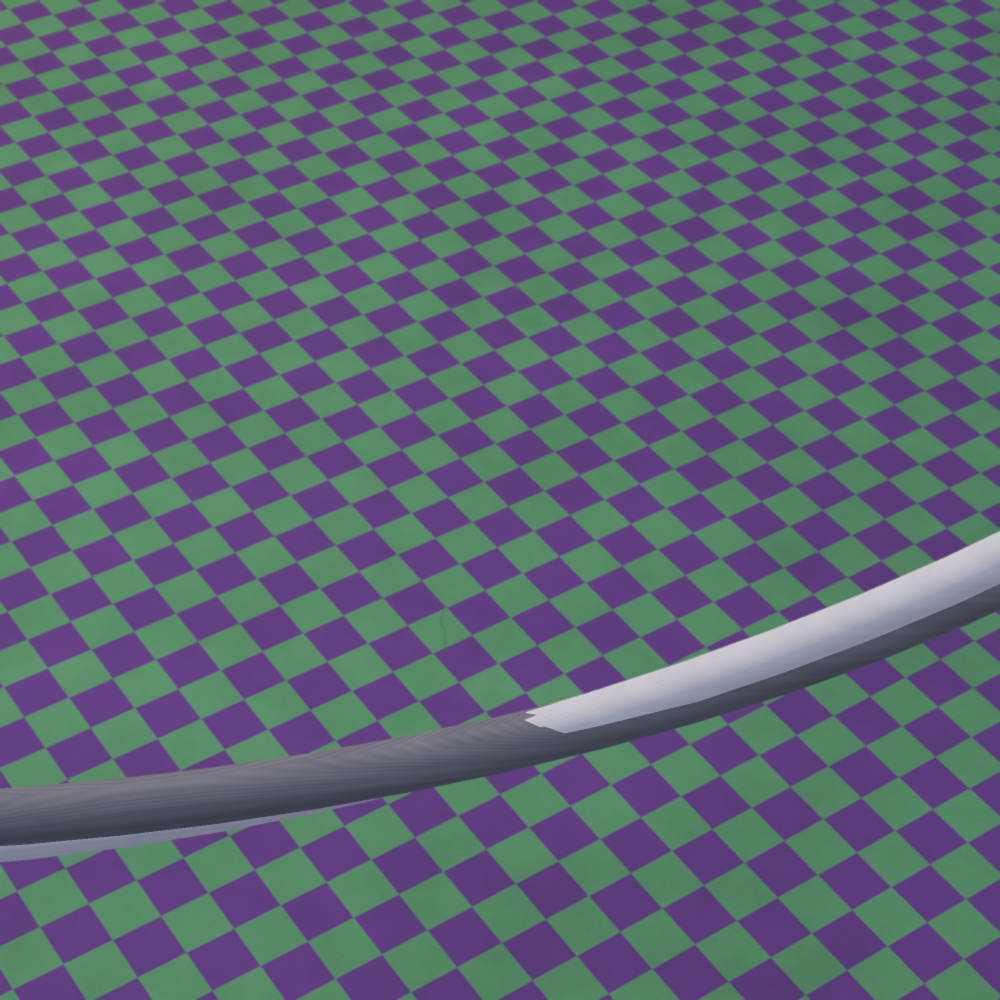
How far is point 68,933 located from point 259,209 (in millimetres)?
430

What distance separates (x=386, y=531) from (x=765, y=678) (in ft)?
1.346

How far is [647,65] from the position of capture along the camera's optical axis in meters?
1.147

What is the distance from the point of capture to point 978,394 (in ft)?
3.096

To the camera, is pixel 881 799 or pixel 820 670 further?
pixel 881 799

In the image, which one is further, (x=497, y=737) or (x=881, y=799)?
(x=881, y=799)

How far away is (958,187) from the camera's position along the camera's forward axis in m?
1.067

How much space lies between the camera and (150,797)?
0.466 m

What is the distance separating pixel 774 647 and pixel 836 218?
1.991ft

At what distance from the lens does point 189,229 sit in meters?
1.022

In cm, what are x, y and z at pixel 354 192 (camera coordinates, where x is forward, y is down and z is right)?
(105.0, -15.0, -7.1)

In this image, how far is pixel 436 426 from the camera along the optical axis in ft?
3.011

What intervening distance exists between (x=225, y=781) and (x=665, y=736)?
13.48 inches

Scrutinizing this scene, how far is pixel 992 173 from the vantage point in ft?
3.533

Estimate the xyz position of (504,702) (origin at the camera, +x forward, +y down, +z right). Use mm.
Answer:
(799, 75, 2)

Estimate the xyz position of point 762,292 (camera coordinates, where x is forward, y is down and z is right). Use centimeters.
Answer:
(99.6, -9.6, 12.2)

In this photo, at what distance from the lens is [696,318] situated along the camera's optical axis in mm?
980

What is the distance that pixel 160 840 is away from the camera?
473 millimetres

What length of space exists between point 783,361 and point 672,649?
0.191 m

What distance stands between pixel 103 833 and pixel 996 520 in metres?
0.510
